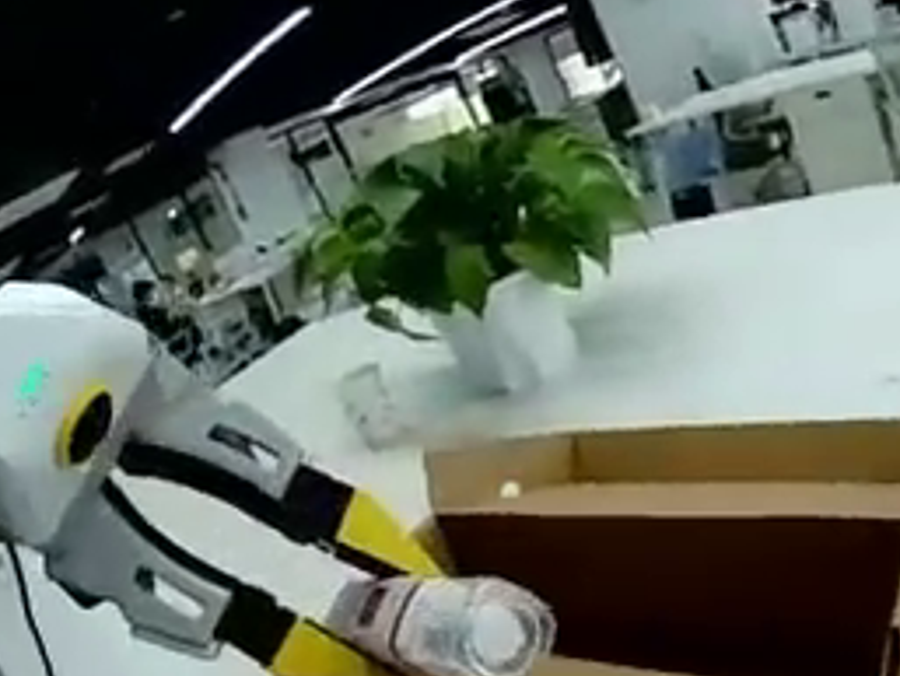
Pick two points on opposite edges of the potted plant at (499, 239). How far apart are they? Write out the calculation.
Physical size ≈ 23.7 cm
Edge pixels: (379, 165), (575, 286)
Size in pixels = √((575 - 379)² + (286 - 165)²) = 230 px
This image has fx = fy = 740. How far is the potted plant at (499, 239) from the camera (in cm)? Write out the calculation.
Distance from the camera = focal length · physical size / size in pixels = 740 · 23.7 / 230 = 76.3 cm
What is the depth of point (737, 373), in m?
0.65
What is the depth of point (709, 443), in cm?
49.3
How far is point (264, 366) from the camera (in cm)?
171.4
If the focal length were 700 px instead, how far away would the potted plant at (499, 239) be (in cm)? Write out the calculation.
Distance from the camera = focal length · physical size / size in pixels = 700 · 23.7 / 230 = 72.1 cm
